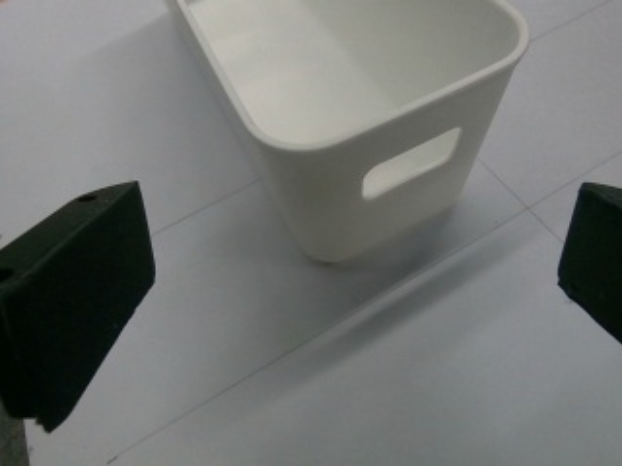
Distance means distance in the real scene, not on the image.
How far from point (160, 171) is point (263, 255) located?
0.287ft

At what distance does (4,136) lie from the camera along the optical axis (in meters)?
0.282

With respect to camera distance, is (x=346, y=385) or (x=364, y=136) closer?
(x=364, y=136)

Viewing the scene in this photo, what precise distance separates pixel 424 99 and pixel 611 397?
140 mm

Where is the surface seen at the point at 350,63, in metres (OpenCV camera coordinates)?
(0.026, -0.108, 0.268)

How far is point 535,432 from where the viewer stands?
0.158 meters

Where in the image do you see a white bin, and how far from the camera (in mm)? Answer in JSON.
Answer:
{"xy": [354, 99], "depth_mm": 254}

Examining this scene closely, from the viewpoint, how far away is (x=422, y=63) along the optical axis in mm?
199

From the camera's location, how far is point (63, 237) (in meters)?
0.070

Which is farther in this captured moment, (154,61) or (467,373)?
(154,61)

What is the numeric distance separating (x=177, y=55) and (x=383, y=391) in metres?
0.262

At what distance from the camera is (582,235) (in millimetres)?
76

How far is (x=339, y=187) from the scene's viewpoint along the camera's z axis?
14.0 centimetres

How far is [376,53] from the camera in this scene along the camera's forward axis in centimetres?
24.2

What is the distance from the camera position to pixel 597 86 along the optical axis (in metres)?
0.237

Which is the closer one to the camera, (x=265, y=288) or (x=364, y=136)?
(x=364, y=136)

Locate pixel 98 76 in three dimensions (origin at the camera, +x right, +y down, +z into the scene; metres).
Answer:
(-0.149, -0.110, 0.300)

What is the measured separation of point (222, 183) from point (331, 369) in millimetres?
120
